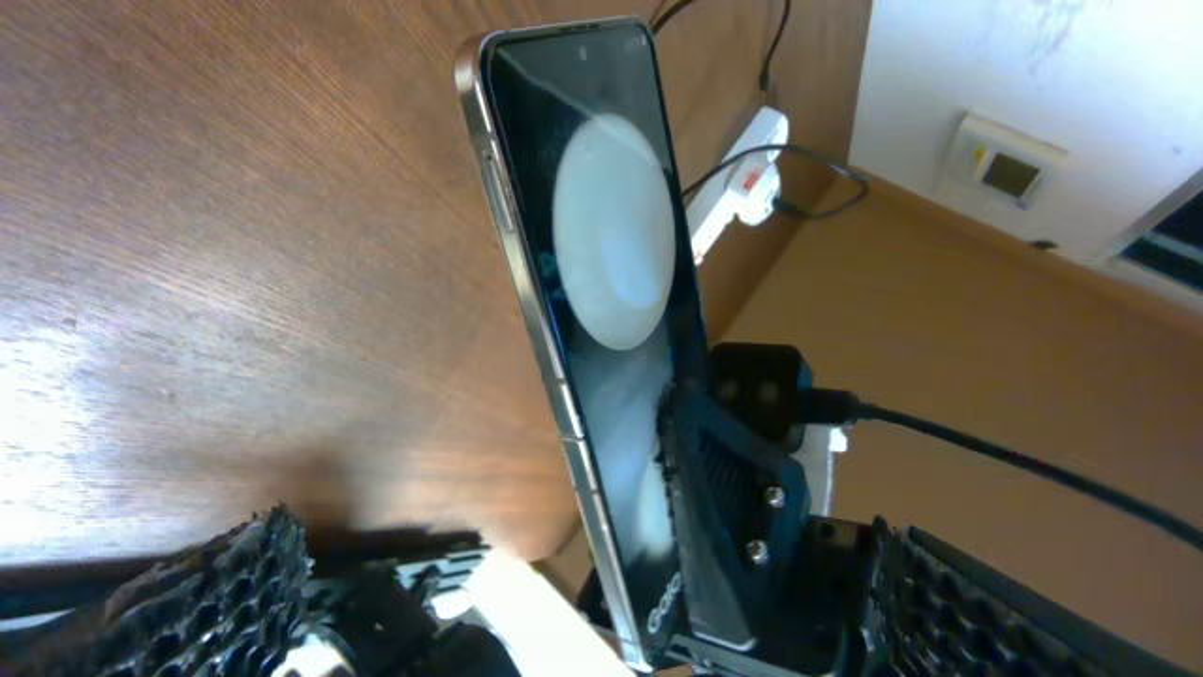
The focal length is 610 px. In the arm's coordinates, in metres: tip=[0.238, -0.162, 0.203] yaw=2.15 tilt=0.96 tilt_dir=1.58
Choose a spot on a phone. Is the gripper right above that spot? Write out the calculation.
Phone: at (598, 266)
Spot straight below the gripper: (33, 78)
Error right in the picture ≈ 0.053 m
Error up in the picture ≈ -0.007 m
Picture right, in the arm's axes = (cos(yaw), sin(yaw)) = (cos(2.15), sin(2.15)) = (-0.547, 0.837)
Picture up, in the arm's axes = (-sin(yaw), cos(yaw)) = (-0.837, -0.547)
Move = error right × picture right + error up × picture up = 0.053 × (-0.547, 0.837) + (-0.007) × (-0.837, -0.547) = (-0.023, 0.048) m
Target = tip + move = (0.238, -0.162) + (-0.023, 0.048) = (0.215, -0.114) m
Length of the move = √((-0.023)² + 0.048²) = 0.053 m
Lined up (within 0.02 m)? 0.053 ≥ 0.02, so no
